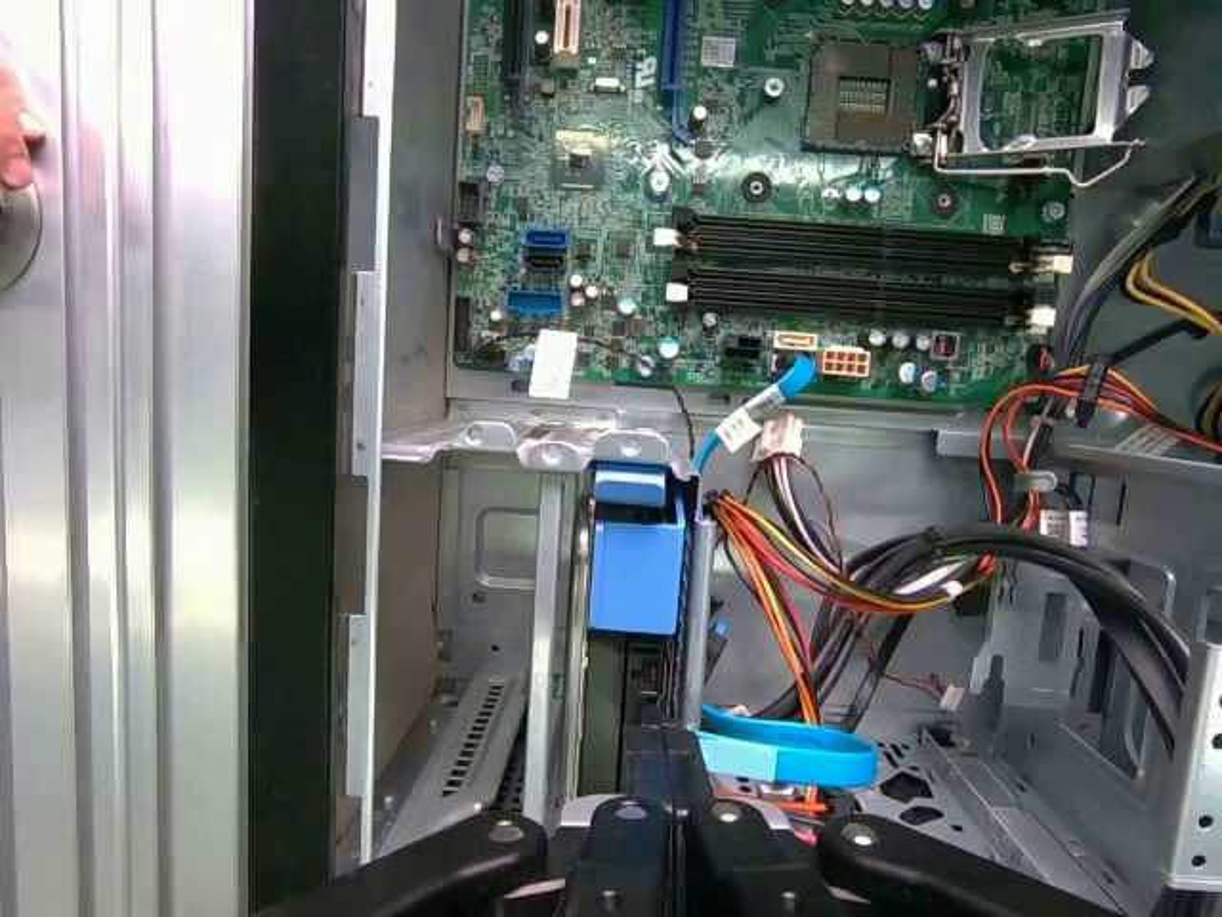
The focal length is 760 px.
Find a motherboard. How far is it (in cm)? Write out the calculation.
Position in the image: (701, 191)
Opposite edges: (458, 165), (1068, 205)
Apparent size = √((1068 - 458)² + (205 - 165)²) = 611 px
Physical size ≈ 24.3 cm
Distance = focal length × physical size / apparent size = 760 × 24.3 / 611 = 30.2 cm
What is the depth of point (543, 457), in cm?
17.4
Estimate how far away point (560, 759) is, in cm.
19.2
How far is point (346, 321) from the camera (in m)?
0.162
